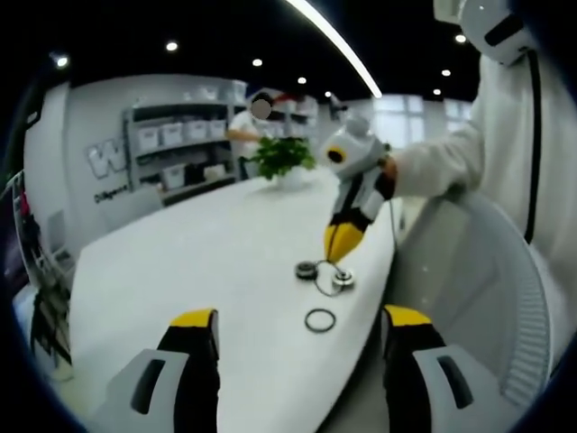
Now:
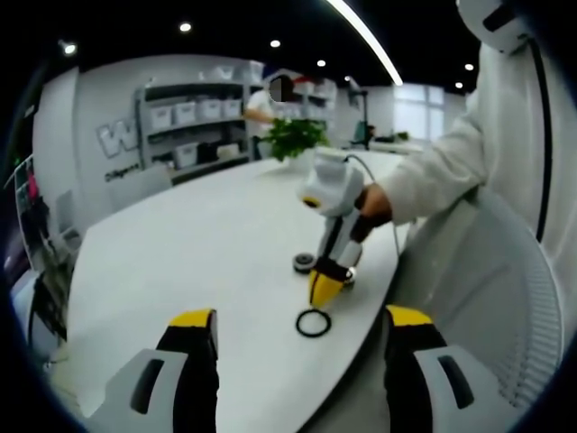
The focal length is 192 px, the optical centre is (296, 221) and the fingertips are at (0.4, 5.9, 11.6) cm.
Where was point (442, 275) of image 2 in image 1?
[434, 280]
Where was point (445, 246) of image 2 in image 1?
[436, 249]
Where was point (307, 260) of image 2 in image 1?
[309, 267]
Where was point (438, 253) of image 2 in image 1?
[428, 258]
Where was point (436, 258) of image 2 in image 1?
[427, 263]
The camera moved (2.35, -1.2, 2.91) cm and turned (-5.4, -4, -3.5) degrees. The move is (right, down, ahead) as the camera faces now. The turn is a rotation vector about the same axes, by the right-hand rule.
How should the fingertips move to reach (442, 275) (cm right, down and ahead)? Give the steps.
Match in image 1: (434, 280)
Lens distortion: too large to triangulate
Depth by eye ≈ 20.2 cm
Right of the camera ≈ 20.3 cm
Down from the camera ≈ 7.5 cm
Offset = (right, down, depth) - fingertips = (20.3, 7.5, 20.2) - (0.4, 5.9, 11.6) = (19.9, 1.6, 8.6) cm
Between the fingers? no
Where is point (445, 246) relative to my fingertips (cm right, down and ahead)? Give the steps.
Match in image 1: (436, 249)
Lens distortion: too large to triangulate
Depth by eye ≈ 23.0 cm
Right of the camera ≈ 23.3 cm
Down from the camera ≈ 3.9 cm
Offset = (right, down, depth) - fingertips = (23.3, 3.9, 23.0) - (0.4, 5.9, 11.6) = (22.9, -2.0, 11.4) cm
Between the fingers? no
